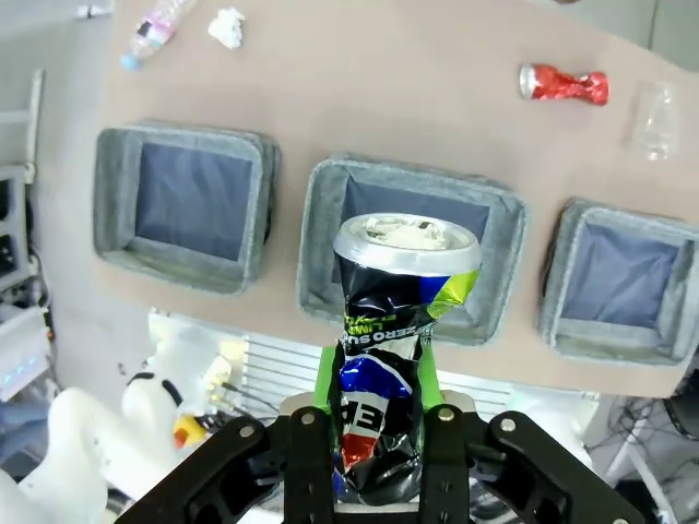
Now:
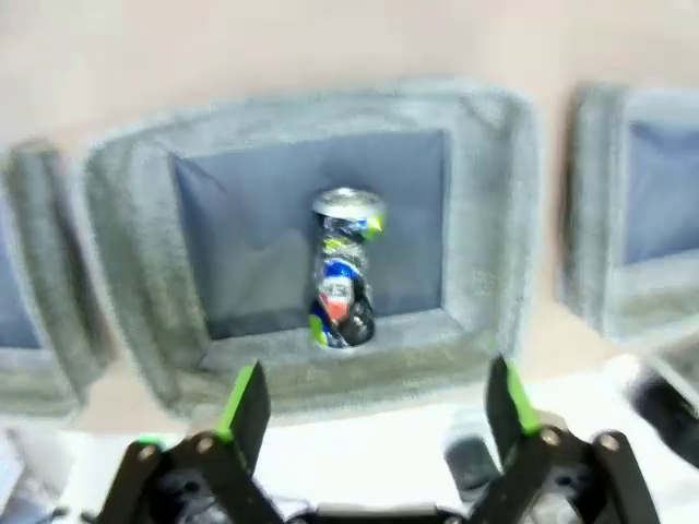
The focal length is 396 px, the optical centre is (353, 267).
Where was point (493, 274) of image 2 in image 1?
[493, 289]
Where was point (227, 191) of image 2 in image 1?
[371, 205]
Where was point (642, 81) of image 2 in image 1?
[620, 205]
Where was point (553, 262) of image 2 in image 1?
[534, 299]
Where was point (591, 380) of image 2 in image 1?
[557, 412]
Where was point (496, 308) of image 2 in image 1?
[490, 308]
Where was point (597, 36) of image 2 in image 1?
[595, 173]
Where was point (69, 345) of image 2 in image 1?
[255, 254]
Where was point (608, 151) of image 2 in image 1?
[571, 239]
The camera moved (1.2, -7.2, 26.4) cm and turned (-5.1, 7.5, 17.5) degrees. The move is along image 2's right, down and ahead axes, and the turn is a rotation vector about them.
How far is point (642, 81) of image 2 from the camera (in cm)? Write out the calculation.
Match in image 1: (620, 205)
Lens distortion: too large to triangulate
Depth ≈ 27.6 cm
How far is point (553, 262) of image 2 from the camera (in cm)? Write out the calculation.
Match in image 1: (534, 299)
Lens distortion: too large to triangulate
Depth ≈ 34.3 cm
